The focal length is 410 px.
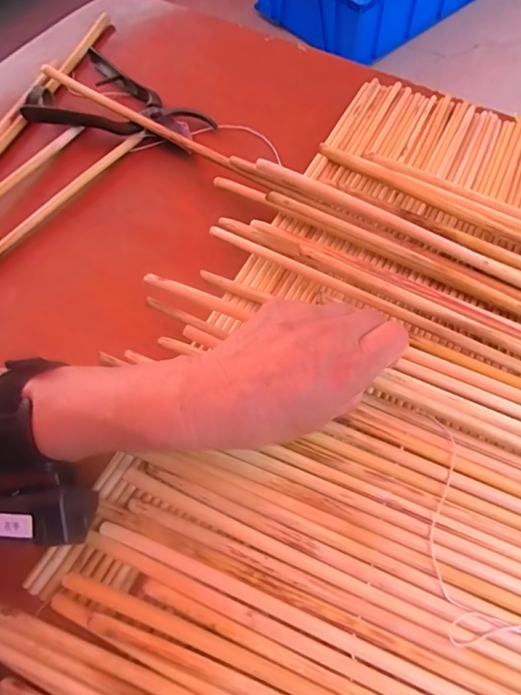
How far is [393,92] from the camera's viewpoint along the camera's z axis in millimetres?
421

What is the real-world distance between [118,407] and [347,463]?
0.145 m

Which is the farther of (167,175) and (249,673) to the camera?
(167,175)

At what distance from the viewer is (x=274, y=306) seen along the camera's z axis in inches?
9.88

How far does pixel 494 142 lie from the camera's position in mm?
384

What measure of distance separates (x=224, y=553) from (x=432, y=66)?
123.0cm

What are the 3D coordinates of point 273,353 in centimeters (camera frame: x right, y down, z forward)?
(0.8, 0.3, 23.0)

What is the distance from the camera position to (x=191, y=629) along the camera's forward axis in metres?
0.241

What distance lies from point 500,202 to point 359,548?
12.09 inches

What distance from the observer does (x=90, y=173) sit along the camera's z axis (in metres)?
0.418

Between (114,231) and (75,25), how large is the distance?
32.9 cm

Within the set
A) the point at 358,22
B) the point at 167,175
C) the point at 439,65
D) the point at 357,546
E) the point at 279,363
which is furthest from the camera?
the point at 439,65

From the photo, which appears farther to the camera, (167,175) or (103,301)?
(167,175)

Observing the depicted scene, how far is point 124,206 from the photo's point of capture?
1.360ft

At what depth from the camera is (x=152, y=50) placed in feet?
1.768

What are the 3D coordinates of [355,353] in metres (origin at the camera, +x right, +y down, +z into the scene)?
(0.053, 0.003, 0.227)

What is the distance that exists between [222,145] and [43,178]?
18.3 centimetres

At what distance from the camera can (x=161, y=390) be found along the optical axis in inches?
8.83

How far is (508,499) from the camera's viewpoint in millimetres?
255

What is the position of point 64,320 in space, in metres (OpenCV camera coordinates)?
(-0.171, -0.025, 0.375)

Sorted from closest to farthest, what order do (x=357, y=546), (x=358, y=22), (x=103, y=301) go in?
(x=357, y=546) → (x=103, y=301) → (x=358, y=22)

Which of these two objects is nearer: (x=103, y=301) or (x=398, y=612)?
(x=398, y=612)

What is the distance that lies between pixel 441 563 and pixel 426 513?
0.028 meters
